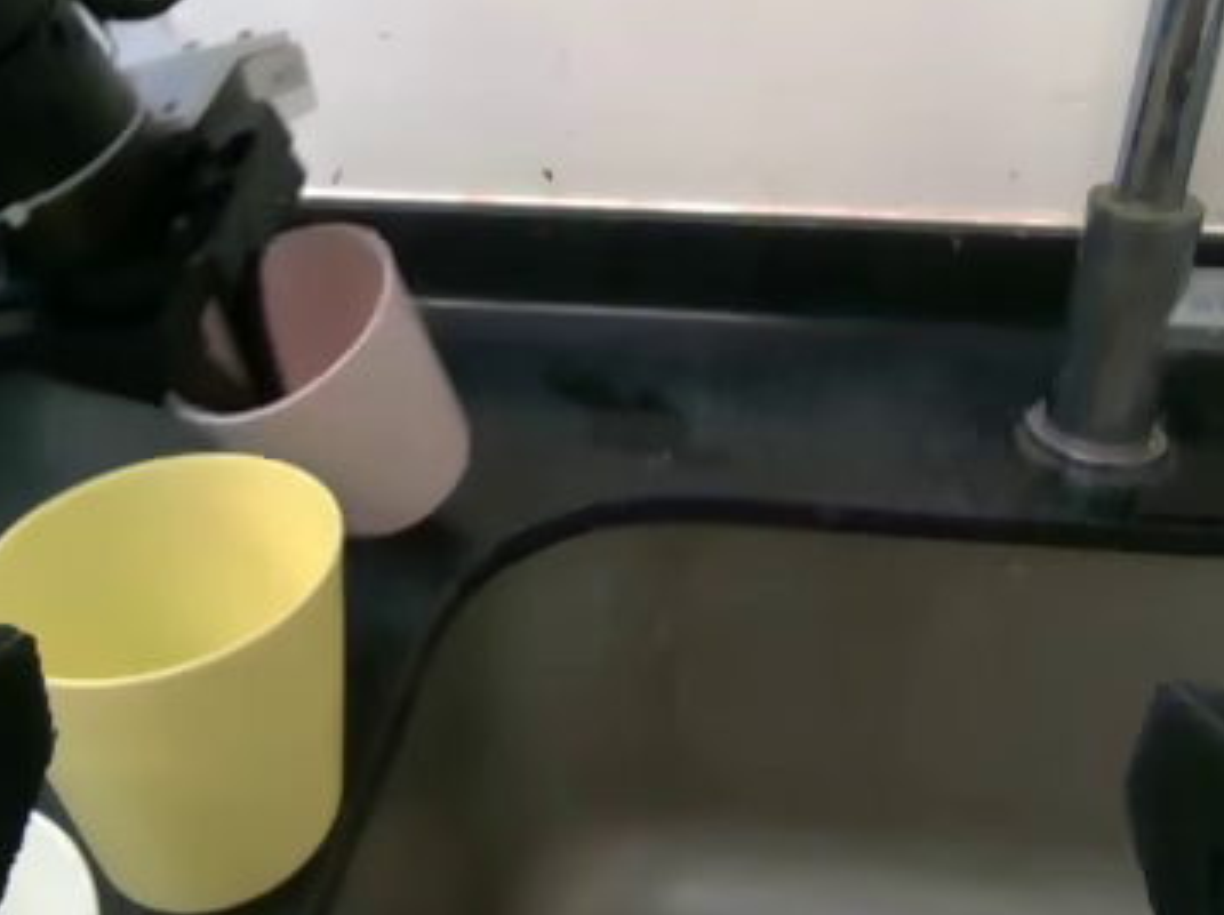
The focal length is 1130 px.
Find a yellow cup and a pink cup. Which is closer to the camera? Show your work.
Yellow cup: at (162, 577), depth ≈ 27.4 cm
Pink cup: at (368, 426), depth ≈ 30.9 cm
Comparison: 27.4 < 30.9
Closer to the camera: yellow cup
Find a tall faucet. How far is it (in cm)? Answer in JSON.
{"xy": [1092, 423], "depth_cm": 40.0}
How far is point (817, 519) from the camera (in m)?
0.385
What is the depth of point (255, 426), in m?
0.297
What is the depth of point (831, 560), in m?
0.387
